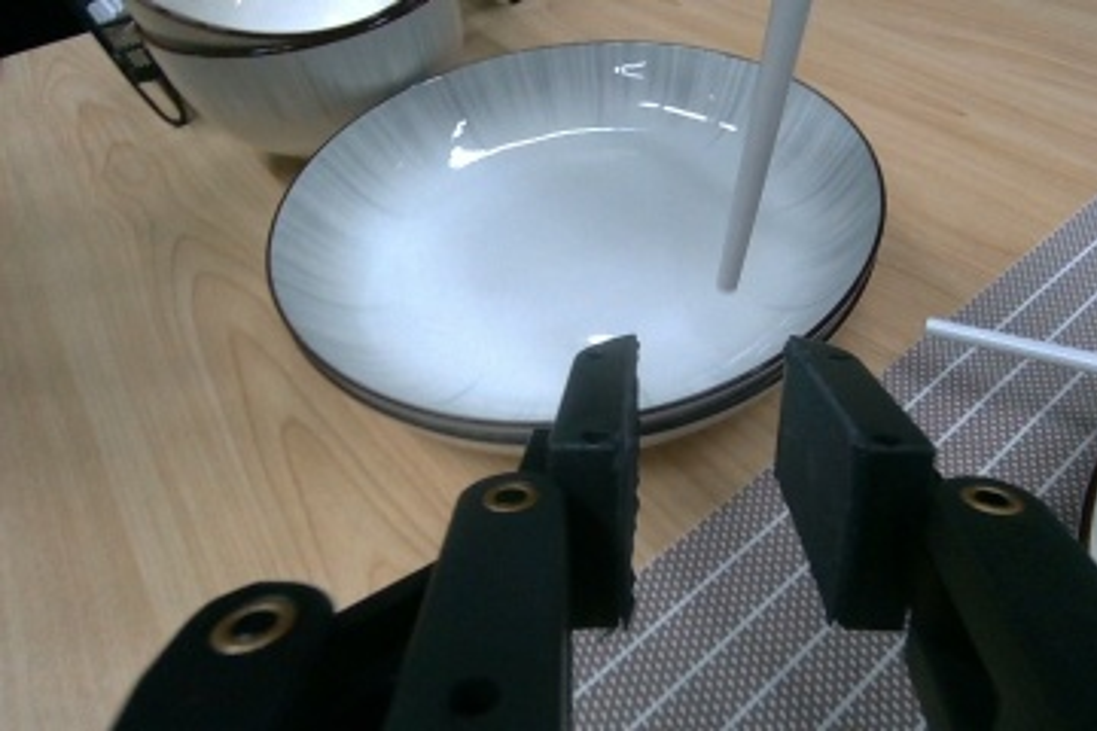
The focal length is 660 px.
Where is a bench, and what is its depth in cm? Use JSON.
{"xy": [138, 379], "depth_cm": 20.9}
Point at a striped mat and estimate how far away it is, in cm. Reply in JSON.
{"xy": [1065, 306], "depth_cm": 20.6}
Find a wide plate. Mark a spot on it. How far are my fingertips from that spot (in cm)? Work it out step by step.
Where the fingertips would meet: pixel (697, 403), depth ~ 11.2 cm
Wide plate: pixel (504, 260), depth ~ 22.1 cm
Ahead = object depth - fingertip depth = 22.1 - 11.2 = 10.9 cm
Right of the fingertips ~ -5.6 cm
Down from the fingertips ~ -4.1 cm
Distance = sqrt(ahead**2 + right**2 + down**2) = sqrt(10.9**2 + (-5.6)**2 + (-4.1)**2) = 12.9 cm
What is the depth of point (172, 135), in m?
0.31
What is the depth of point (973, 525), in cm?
6.4
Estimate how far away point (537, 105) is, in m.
0.26
